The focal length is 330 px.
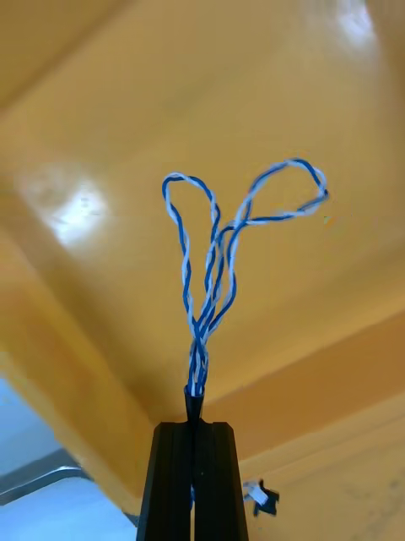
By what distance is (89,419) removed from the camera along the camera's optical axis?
0.230m

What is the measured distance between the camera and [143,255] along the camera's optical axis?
9.59 inches

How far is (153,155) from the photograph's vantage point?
0.222 metres

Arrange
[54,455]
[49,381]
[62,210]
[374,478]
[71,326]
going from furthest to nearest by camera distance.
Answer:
[54,455] > [374,478] > [71,326] > [62,210] > [49,381]

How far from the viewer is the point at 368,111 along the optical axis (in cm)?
20.3

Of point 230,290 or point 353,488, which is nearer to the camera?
point 230,290

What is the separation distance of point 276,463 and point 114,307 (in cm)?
15.6

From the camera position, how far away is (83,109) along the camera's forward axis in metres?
0.216

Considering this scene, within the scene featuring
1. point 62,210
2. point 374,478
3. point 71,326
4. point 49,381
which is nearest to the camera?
point 49,381

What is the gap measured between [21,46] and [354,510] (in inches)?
17.78

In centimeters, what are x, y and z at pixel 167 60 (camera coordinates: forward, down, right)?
(20.4, -12.9, -1.7)

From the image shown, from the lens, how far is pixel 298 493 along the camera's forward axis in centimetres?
30.1

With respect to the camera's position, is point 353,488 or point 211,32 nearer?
point 211,32

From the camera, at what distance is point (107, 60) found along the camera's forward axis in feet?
0.677

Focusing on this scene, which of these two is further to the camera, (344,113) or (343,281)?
(343,281)

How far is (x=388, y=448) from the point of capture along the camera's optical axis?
0.278 meters

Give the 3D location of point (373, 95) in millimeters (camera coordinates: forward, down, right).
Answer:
(200, -106, 108)

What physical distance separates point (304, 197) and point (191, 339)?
0.437 feet

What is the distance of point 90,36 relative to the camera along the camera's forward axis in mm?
203

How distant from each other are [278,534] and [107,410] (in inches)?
8.74

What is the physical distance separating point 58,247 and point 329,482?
30.7cm

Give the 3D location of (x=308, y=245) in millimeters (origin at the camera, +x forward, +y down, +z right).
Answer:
(231, -17, 79)

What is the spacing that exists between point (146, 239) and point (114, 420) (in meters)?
0.138
